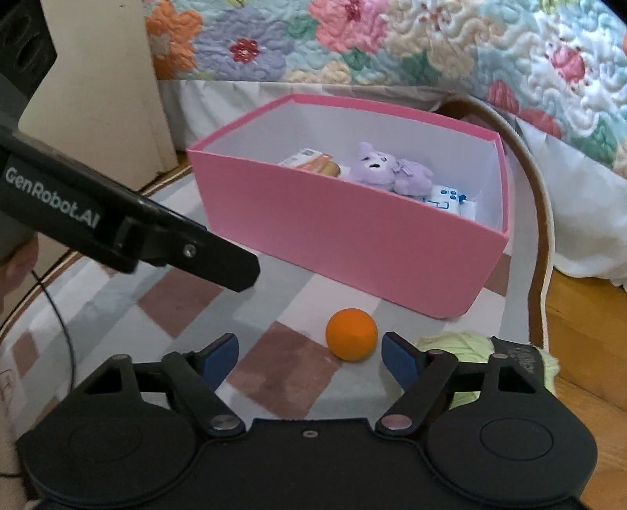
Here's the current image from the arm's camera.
Q1. Find the distance between pixel column 261, row 177 and the camera. Tell me briefly.
A1. Somewhere near 21.7 cm.

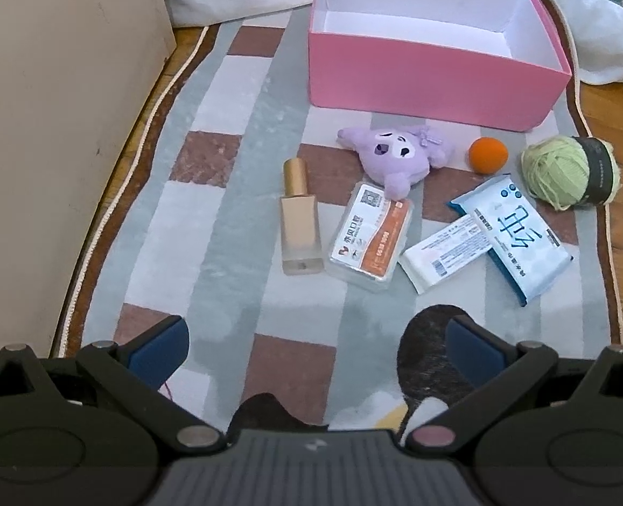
Q2. Find the distance between pixel column 459, row 268 and the camera. Tell me briefly.
A2. Somewhere near 33.3 cm.

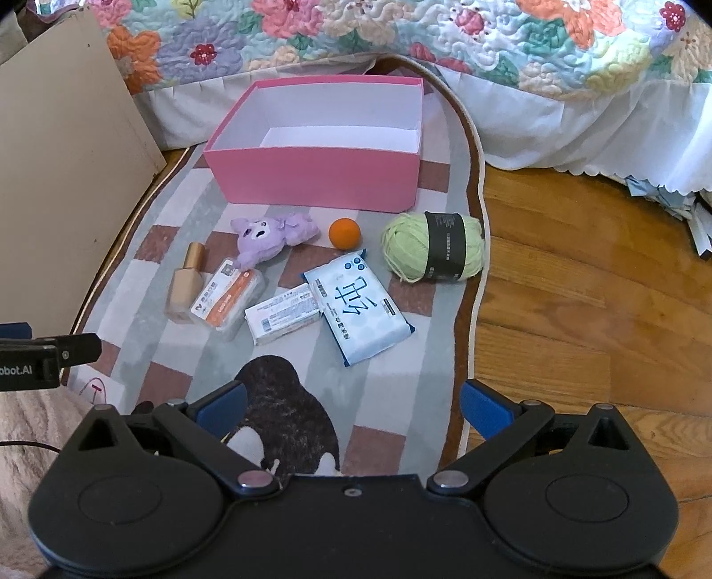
Q3. Find the distance between pixel column 119, row 95 and the camera. Tell me briefly.
A3. Somewhere near 35.5 cm.

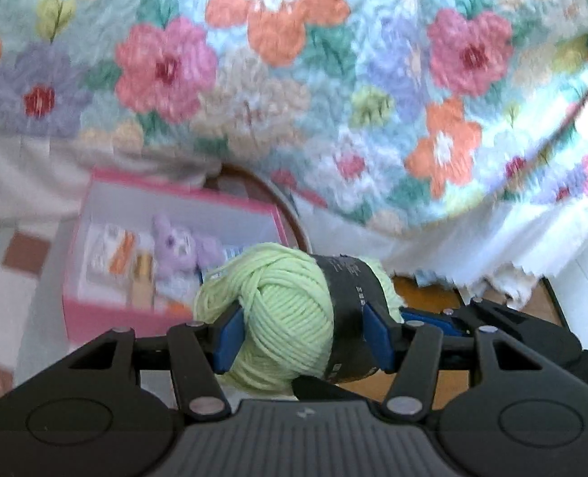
Q4. Find the distance between pixel column 372, row 152 and the camera. Tell me briefly.
A4. Somewhere near 43.9 cm.

